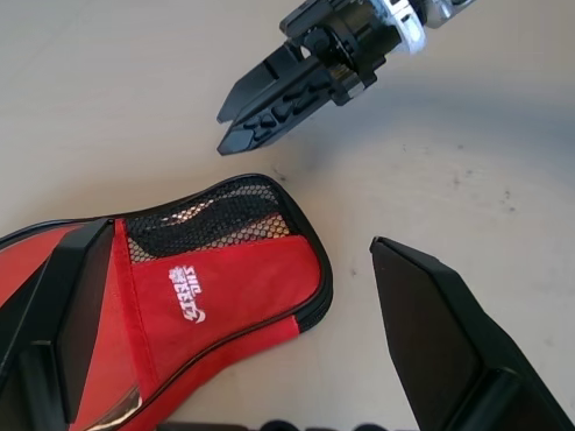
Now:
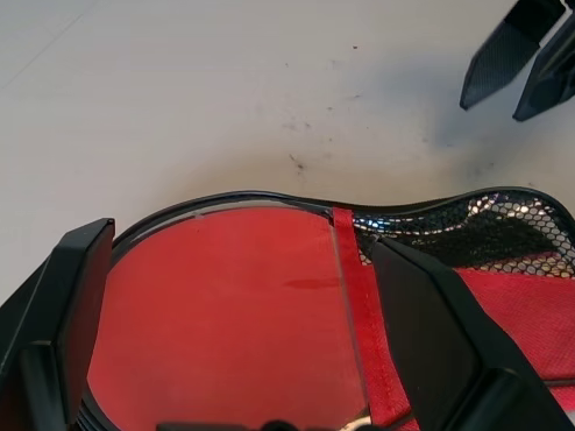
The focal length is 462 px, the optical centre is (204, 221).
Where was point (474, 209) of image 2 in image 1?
moved
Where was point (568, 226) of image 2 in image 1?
moved
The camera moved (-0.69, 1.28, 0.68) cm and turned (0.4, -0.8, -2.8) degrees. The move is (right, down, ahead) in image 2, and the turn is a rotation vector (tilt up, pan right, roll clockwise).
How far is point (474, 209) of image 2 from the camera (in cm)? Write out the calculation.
Match in image 1: it moved, so can't triangulate
Estimated depth: about 25.1 cm
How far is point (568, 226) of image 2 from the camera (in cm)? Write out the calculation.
Match in image 1: it moved, so can't triangulate
Estimated depth: about 24.0 cm
